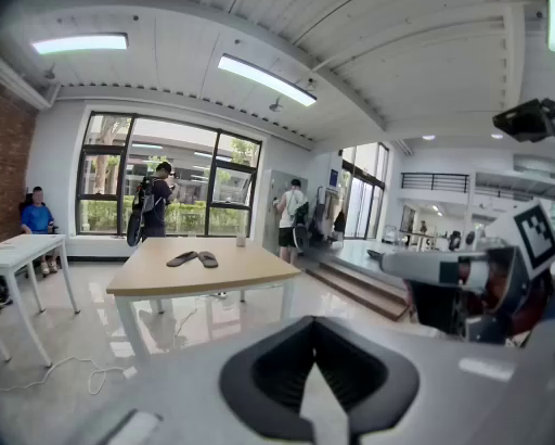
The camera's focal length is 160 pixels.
[request] Quick check: how far is the slippers at pixel (x=208, y=262) from the surface at (x=376, y=182)? [m] Digits only.
[reply] 6.58
[request] Quick check: how far is the surface at (x=275, y=149) from the surface at (x=386, y=112)? [m] Digits only.
[reply] 2.24
[request] Quick check: how far is the surface at (x=188, y=307) from the surface at (x=226, y=164)? [m] Digits only.
[reply] 2.69
[request] Quick check: how far is the surface at (x=204, y=243) from the surface at (x=269, y=317)? [m] Digits only.
[reply] 0.96
[request] Need depth of the surface at (x=188, y=307) from the camera. [m] Digits only.
[reply] 1.50
